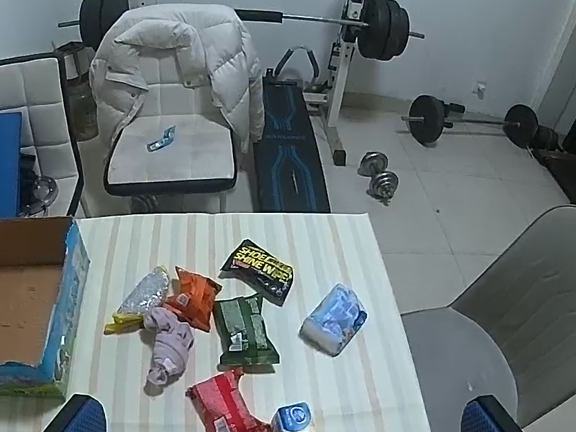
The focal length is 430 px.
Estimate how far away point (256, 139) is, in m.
1.733
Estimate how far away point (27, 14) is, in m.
1.300
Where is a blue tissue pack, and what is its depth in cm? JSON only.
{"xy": [335, 317], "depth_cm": 63.1}
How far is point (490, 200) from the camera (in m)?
2.087
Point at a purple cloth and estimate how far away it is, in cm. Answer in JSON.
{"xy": [169, 346], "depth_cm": 56.5}
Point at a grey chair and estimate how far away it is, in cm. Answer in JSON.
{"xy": [550, 303], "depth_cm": 84.1}
